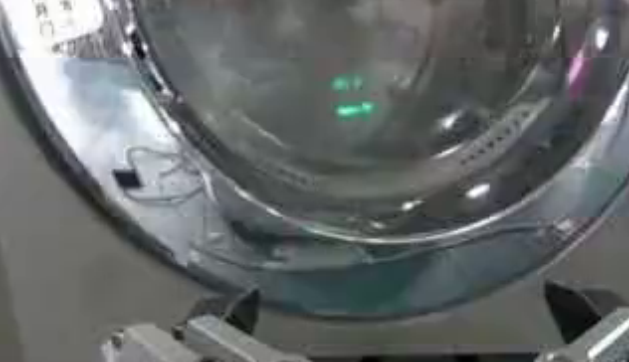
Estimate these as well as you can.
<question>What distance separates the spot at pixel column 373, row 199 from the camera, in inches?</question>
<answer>about 20.4 inches</answer>
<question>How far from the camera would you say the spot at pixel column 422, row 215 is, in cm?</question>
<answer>about 51.0 centimetres</answer>
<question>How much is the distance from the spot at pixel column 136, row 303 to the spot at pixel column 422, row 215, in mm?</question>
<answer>about 221 millimetres</answer>
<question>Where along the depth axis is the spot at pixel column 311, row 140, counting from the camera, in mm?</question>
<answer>about 527 millimetres</answer>
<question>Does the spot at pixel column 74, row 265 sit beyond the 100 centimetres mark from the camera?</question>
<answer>no</answer>
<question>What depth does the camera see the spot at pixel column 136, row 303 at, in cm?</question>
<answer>about 49.3 centimetres</answer>
